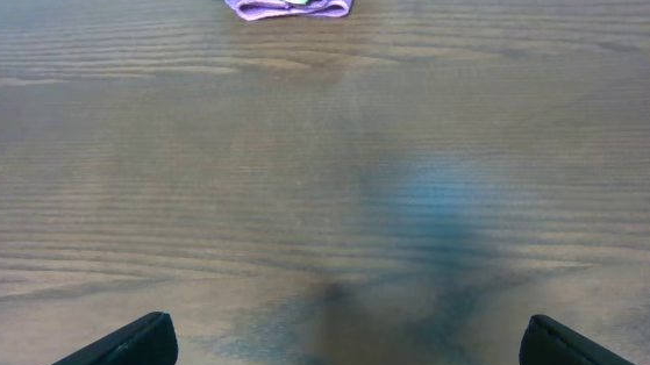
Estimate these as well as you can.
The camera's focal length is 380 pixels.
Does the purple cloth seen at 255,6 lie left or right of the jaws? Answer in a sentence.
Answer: The purple cloth seen at 255,6 is positioned to the gripper's left.
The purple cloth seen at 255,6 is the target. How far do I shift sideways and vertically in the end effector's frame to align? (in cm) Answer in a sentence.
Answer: To line the gripper up with the purple cloth seen at 255,6 in its own frame, it should move 8.2 cm left and 8.0 cm up.
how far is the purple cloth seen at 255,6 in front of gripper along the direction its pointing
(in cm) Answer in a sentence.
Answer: The axial distance from the jaws to the purple cloth seen at 255,6 is 31.4 cm.
